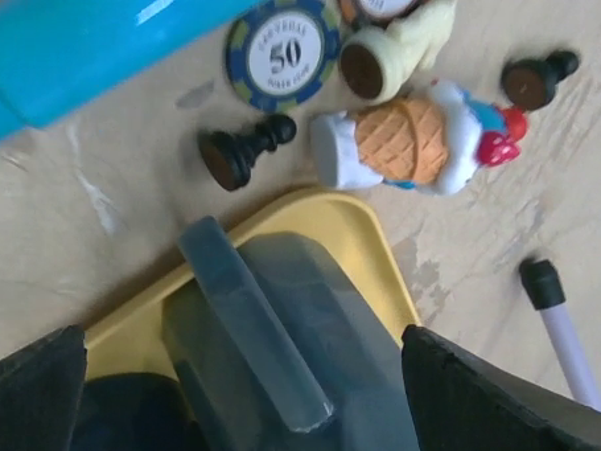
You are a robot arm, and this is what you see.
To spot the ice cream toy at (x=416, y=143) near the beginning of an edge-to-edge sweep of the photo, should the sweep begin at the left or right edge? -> right
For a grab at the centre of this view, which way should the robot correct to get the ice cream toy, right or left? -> right
